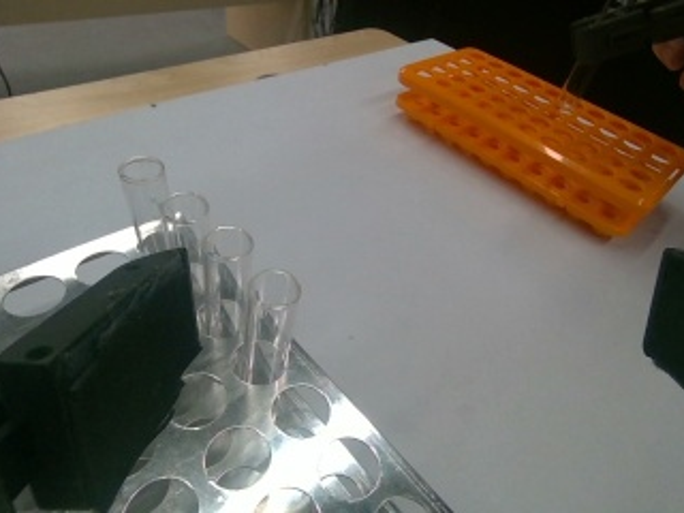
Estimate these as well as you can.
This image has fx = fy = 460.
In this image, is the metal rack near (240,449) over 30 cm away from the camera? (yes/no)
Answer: no
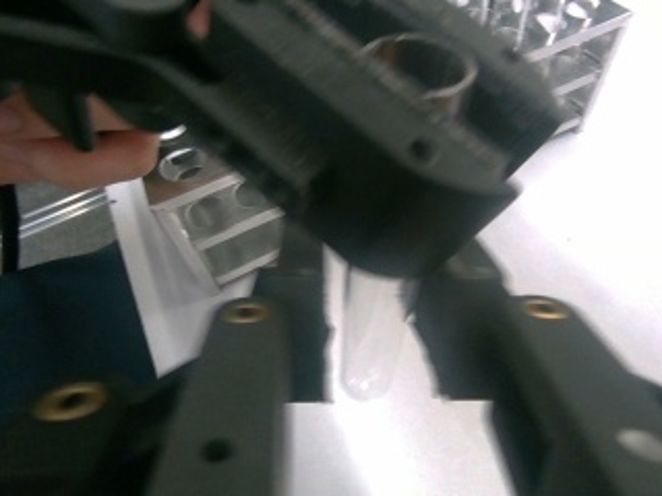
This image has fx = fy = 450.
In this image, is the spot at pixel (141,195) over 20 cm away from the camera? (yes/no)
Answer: yes
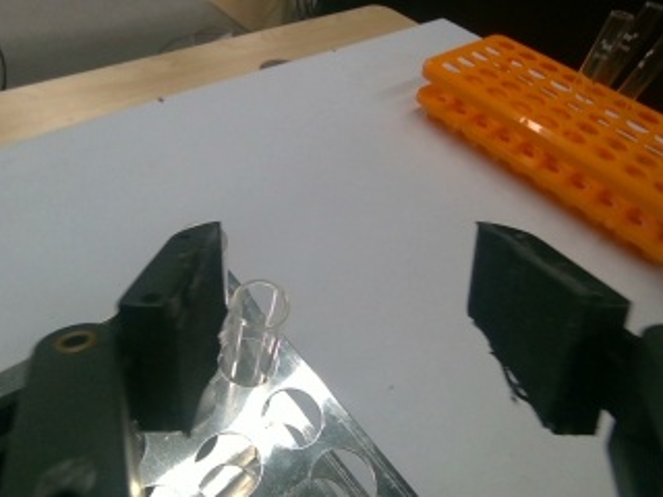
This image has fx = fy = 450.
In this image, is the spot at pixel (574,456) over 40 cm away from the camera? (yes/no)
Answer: no
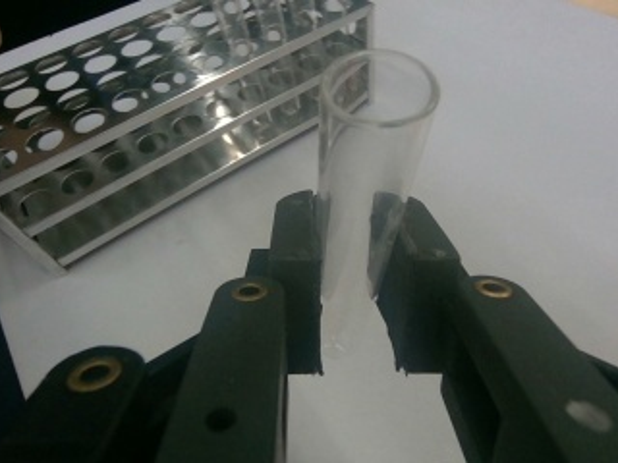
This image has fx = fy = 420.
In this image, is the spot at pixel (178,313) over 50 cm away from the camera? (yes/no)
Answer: no
